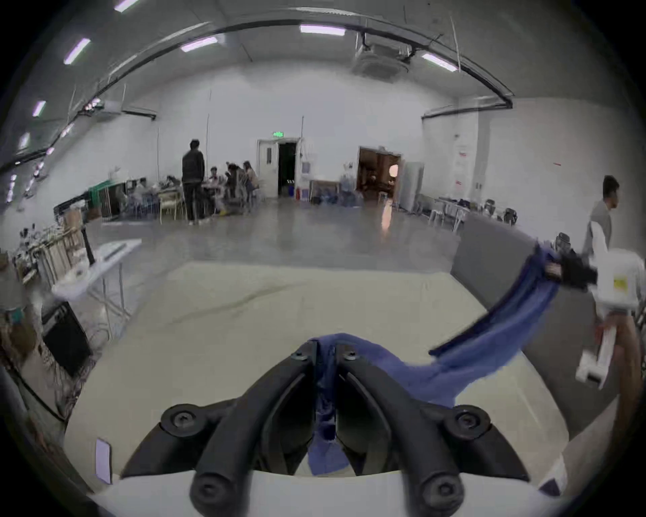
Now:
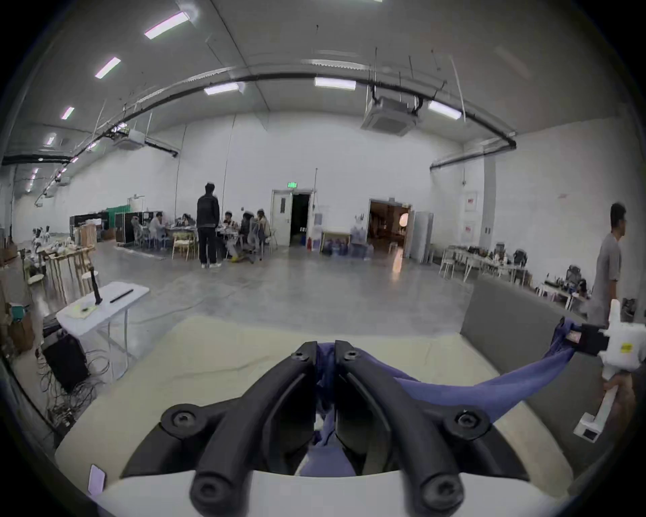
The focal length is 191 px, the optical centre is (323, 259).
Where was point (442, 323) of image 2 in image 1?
[433, 267]
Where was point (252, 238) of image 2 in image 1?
[240, 190]
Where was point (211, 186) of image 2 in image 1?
[196, 142]
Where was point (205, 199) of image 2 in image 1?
[190, 155]
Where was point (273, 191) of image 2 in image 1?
[259, 141]
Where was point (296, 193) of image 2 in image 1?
[282, 142]
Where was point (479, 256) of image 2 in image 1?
[469, 209]
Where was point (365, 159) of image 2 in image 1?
[355, 108]
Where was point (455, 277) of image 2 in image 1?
[444, 228]
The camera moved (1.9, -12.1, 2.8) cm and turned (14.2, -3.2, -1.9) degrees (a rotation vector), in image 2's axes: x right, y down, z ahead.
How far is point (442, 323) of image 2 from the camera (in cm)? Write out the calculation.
In image 1: (433, 267)
Lens distortion: too large to triangulate
Estimated depth ≈ 230.3 cm
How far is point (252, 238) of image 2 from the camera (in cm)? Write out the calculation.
In image 1: (240, 190)
Lens distortion: too large to triangulate
Estimated depth ≈ 428.0 cm
